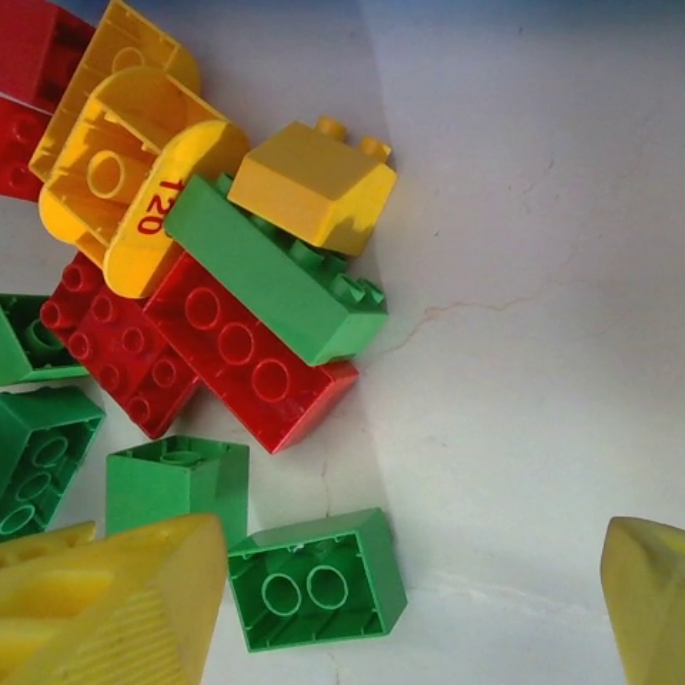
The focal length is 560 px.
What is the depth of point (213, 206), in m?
0.157
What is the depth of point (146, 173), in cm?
15.8
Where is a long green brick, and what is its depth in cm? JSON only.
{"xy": [2, 343], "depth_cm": 18.5}
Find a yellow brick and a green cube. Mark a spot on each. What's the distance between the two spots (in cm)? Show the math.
Yellow brick: at (316, 186), depth: about 14.9 cm
Green cube: at (173, 477), depth: about 16.7 cm
Gap across the image: about 9.4 cm
Depth gap = 16.7 - 14.9 = 1.8 cm
Total distance = sqrt(gap across the image^2 + depth gap^2) = sqrt(9.4^2 + 1.8^2) = 9.6 cm
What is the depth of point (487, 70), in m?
0.164
